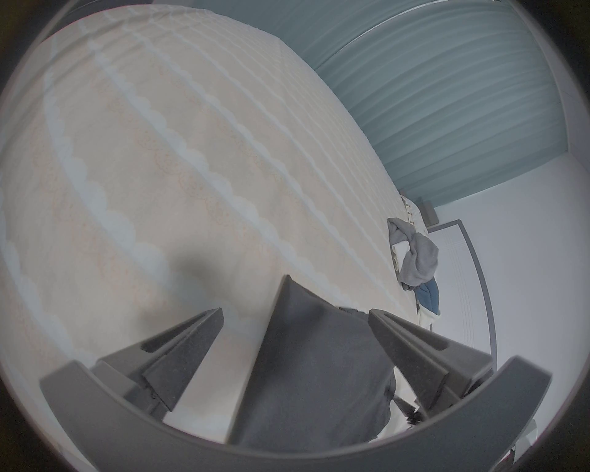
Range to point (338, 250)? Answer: In this image, the depth of point (338, 250) is roughly 21.6 centimetres.
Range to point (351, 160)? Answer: In this image, the depth of point (351, 160) is roughly 40.4 centimetres.
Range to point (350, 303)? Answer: In this image, the depth of point (350, 303) is roughly 20.2 centimetres.
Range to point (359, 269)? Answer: In this image, the depth of point (359, 269) is roughly 24.4 centimetres.
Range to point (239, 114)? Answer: In this image, the depth of point (239, 114) is roughly 15.8 centimetres.
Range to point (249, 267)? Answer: In this image, the depth of point (249, 267) is roughly 12.1 centimetres.
